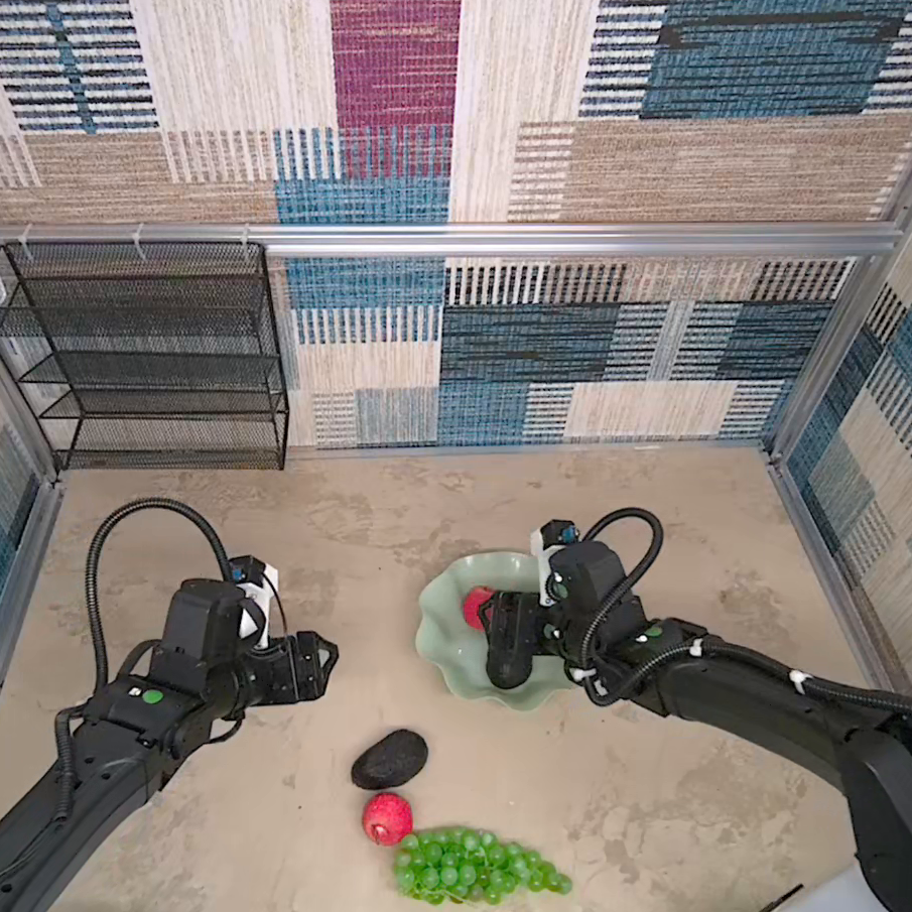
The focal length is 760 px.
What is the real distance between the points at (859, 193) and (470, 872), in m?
0.932
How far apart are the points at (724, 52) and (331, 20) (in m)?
0.420
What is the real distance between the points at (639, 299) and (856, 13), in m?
0.377
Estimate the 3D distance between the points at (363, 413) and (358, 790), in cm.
59.3
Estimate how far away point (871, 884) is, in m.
0.495
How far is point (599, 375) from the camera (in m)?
1.180
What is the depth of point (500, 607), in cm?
82.8
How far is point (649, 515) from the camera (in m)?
0.764
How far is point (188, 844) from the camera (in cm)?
85.7
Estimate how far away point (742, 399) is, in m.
1.216
